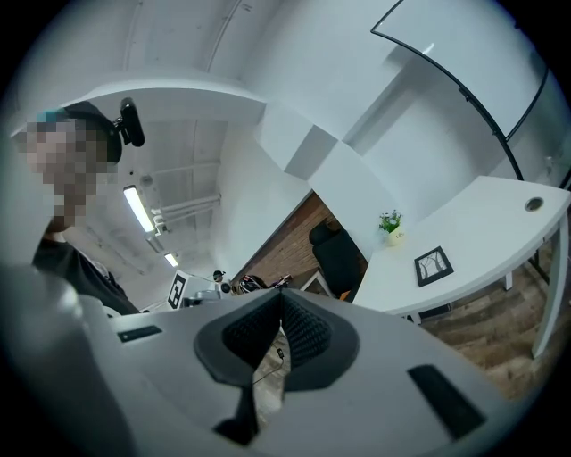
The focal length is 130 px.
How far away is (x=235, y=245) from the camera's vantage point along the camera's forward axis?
281.7cm

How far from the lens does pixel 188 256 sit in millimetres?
4364

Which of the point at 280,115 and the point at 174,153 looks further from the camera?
the point at 174,153

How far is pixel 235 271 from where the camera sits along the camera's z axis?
11.347 ft

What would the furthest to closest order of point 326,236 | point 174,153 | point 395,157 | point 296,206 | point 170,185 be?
point 170,185 > point 174,153 > point 296,206 > point 326,236 > point 395,157

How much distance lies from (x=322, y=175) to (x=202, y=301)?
3.394ft

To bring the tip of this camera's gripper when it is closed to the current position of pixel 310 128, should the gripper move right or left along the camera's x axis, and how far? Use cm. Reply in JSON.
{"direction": "right", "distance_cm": 17.1}

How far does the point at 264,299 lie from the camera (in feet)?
0.294

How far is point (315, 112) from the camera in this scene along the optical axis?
0.847 metres

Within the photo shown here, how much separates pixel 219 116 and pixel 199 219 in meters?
3.117

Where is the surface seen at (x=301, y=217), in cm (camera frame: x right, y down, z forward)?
(18.7, -9.0, 151.6)

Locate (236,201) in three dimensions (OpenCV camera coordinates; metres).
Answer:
(-0.797, -0.402, 2.169)

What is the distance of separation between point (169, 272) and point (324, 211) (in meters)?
5.445

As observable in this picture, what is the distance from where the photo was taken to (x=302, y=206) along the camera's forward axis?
1446mm

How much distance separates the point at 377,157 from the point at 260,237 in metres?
1.704

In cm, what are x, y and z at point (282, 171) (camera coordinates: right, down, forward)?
(-2.3, -54.7, 132.6)

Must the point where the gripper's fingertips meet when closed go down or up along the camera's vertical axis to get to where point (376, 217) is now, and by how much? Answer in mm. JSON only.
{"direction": "up", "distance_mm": 106}

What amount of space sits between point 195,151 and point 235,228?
1.510m

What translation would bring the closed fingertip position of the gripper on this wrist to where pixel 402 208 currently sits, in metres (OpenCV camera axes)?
(0.731, -0.157, 0.563)

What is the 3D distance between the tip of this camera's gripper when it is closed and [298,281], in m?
1.605

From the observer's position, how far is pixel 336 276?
3.706ft

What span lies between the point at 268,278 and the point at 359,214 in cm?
219.0

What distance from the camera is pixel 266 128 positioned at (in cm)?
99.0

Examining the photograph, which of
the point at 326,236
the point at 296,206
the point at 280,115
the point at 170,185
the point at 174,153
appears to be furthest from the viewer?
the point at 170,185

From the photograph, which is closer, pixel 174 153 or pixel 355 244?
pixel 355 244

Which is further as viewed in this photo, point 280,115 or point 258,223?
point 258,223

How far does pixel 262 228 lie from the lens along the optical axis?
1.871 meters
